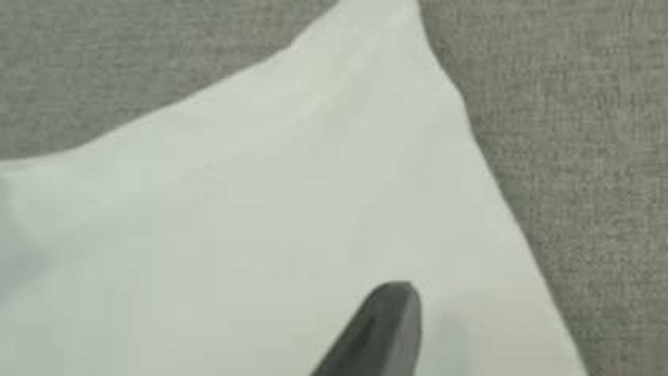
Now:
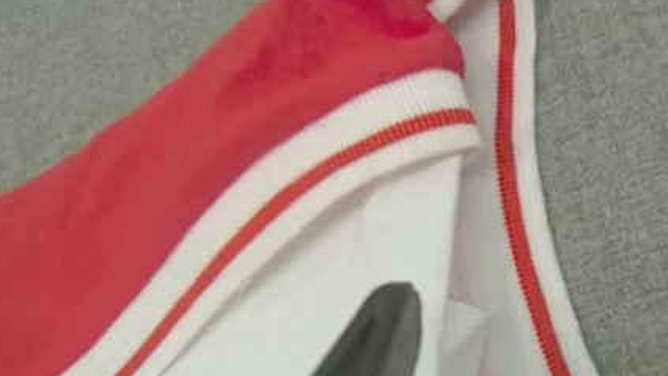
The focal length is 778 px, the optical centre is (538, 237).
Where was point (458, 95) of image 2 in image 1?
moved
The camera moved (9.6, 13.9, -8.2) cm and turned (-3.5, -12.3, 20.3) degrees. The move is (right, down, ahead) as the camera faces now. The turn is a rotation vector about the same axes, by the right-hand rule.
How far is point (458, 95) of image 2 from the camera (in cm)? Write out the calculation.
In image 1: it moved, so can't triangulate
Depth by eye ≈ 13.5 cm
